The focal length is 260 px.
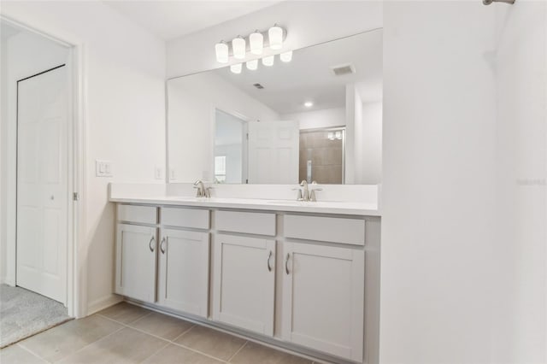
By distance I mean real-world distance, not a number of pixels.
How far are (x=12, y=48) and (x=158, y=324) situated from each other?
9.25 ft

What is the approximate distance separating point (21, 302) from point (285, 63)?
2.77 metres

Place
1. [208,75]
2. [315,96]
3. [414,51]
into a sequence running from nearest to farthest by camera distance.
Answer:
[414,51], [315,96], [208,75]

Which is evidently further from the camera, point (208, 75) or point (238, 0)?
point (208, 75)

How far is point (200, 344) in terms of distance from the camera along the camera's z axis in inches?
60.2

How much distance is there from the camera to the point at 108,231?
6.70 feet

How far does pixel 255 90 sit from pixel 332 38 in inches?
27.6

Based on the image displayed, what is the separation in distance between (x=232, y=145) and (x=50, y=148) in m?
1.47

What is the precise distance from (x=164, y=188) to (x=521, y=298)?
8.11 ft

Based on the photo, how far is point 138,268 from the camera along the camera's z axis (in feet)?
6.26

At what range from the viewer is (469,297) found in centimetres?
80

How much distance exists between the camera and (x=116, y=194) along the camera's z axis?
2.05 meters

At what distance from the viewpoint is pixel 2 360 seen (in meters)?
1.37

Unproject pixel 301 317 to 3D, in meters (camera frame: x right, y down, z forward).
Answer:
(0.15, 0.71, 1.37)

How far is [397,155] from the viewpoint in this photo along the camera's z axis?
902 millimetres

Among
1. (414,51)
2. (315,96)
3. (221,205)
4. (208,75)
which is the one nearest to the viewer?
(414,51)

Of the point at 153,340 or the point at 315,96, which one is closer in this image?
the point at 153,340

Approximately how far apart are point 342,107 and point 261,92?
67 centimetres

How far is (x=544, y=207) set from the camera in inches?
20.0

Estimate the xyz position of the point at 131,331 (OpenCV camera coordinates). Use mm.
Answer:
(-910, 959, 1658)

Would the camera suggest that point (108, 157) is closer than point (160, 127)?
Yes

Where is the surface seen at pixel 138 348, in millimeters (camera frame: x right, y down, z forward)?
(-778, 961, 1499)

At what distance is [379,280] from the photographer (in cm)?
121
